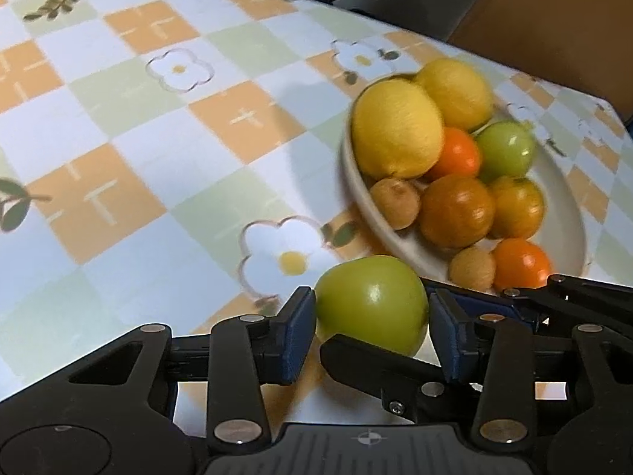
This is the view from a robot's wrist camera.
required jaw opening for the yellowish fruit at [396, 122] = 54 mm
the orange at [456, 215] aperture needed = 42 mm
